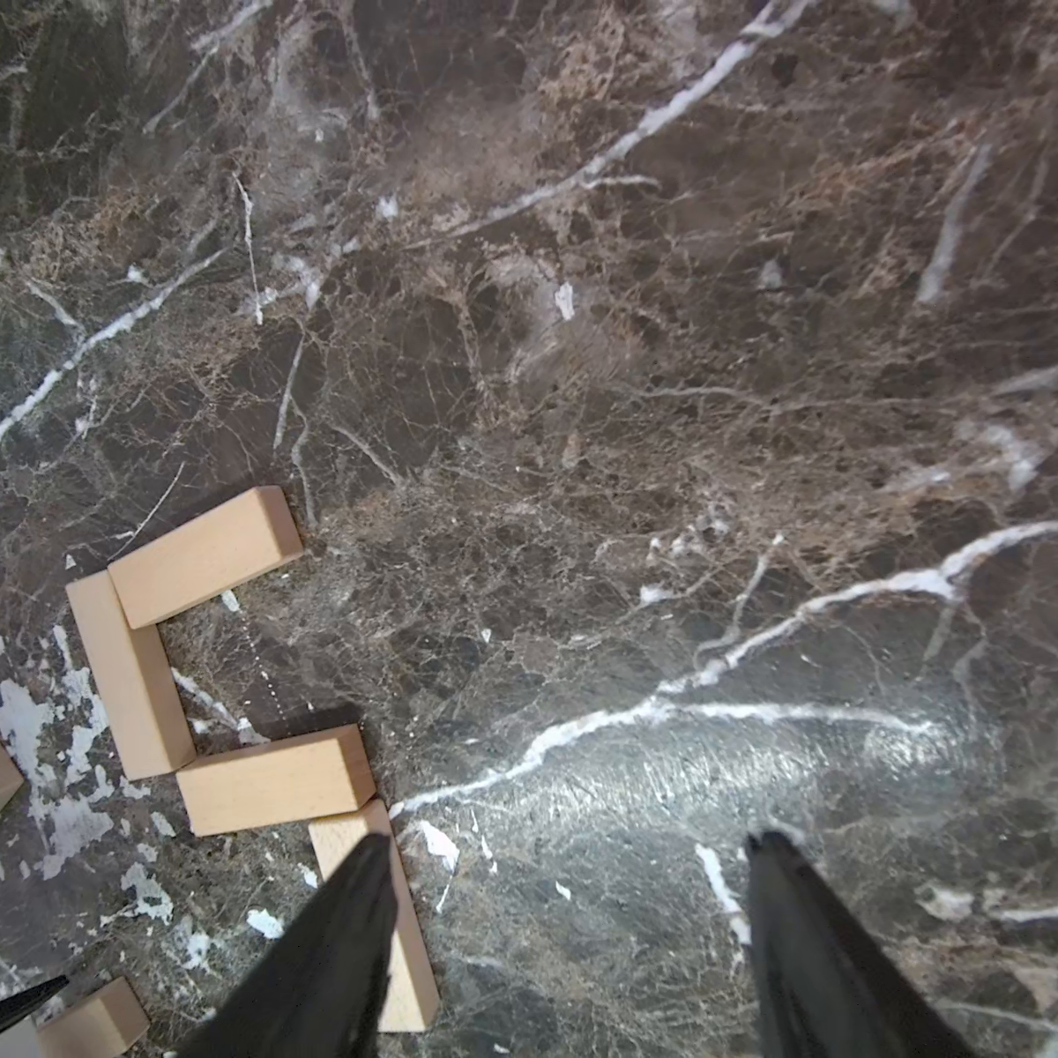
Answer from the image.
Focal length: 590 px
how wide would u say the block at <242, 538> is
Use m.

0.031 m

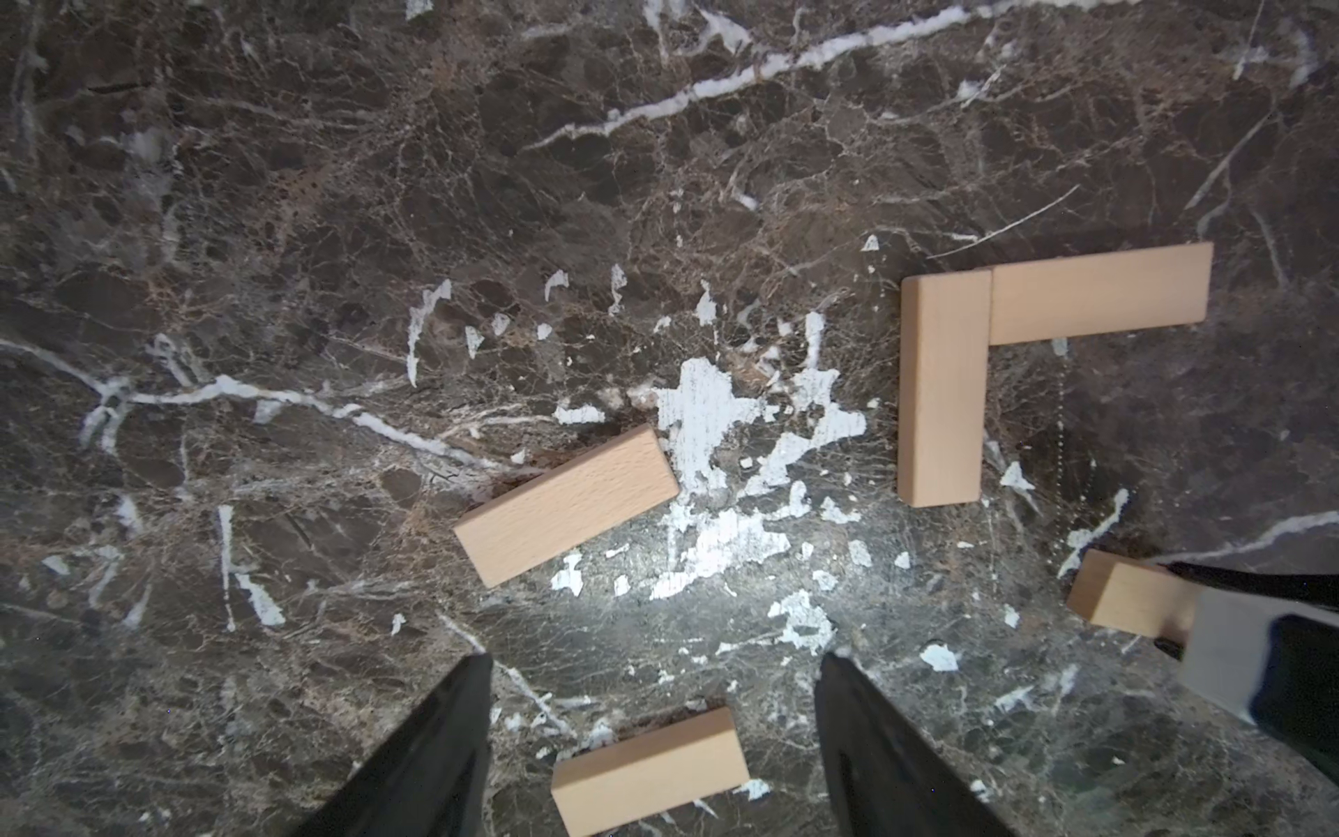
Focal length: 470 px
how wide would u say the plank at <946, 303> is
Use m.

0.033 m

